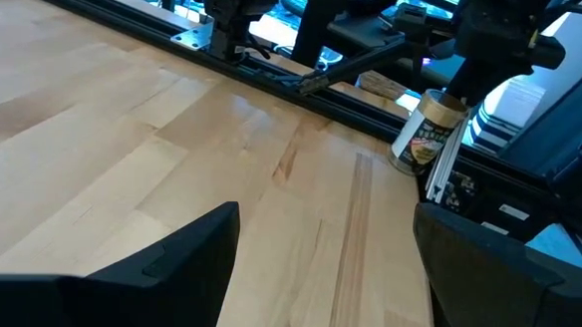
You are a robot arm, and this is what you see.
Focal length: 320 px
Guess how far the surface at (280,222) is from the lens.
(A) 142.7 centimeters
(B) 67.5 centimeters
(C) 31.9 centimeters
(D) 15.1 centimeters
(C)
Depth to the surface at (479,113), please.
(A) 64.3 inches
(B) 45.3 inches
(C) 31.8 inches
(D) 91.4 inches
(D)
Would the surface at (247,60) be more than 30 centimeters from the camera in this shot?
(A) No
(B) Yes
(B)
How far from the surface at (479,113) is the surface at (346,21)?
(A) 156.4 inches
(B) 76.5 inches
(B)
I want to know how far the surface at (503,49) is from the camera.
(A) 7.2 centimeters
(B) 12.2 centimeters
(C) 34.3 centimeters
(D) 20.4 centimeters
(C)
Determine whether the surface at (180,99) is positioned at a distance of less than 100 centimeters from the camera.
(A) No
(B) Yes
(B)
